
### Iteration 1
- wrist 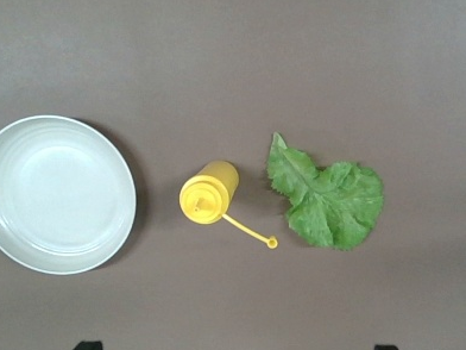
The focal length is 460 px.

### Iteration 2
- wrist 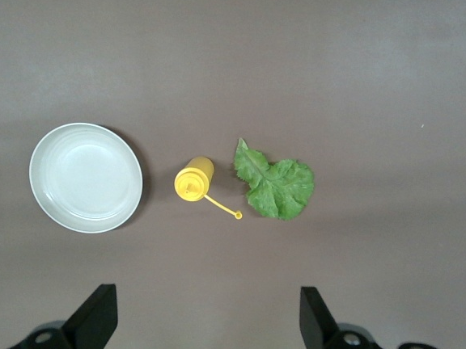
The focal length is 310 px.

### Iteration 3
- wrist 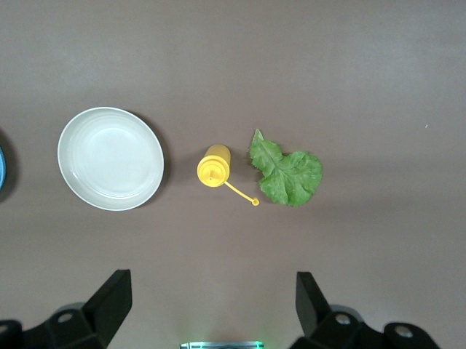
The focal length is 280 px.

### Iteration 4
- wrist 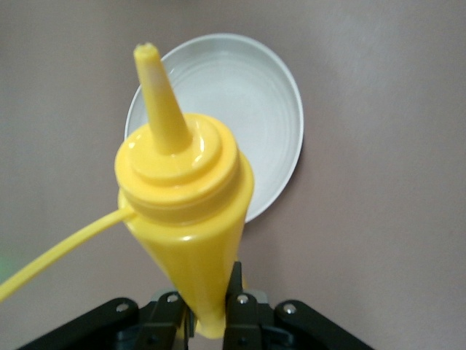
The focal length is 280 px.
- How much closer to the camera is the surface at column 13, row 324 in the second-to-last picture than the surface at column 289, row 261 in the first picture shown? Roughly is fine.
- 477 millimeters
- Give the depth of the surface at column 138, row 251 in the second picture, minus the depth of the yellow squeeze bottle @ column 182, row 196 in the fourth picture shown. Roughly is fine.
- 523 millimeters
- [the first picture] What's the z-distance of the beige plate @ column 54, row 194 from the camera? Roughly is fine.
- 597 millimeters
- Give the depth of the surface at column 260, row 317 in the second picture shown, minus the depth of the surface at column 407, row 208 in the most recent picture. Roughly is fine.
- 391 millimeters
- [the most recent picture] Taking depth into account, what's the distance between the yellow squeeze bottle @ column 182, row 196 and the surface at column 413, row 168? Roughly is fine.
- 231 millimeters
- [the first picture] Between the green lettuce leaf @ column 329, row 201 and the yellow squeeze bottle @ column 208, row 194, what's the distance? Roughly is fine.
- 189 millimeters
